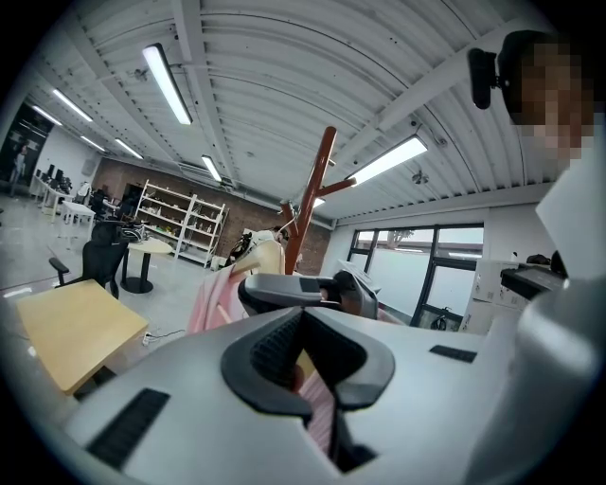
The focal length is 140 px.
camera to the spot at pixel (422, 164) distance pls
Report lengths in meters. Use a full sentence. In camera coordinates, the spot at pixel (422, 164) has a depth of 1.476 meters.
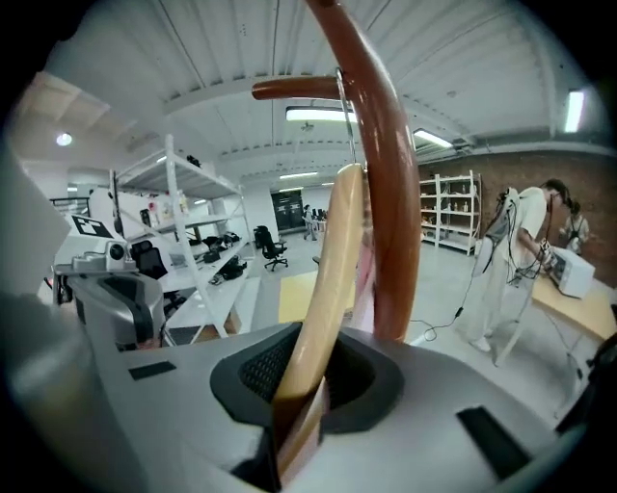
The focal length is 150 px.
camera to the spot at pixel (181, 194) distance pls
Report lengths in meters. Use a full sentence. In camera coordinates, the spot at pixel (181, 194) has a depth of 0.778 meters.
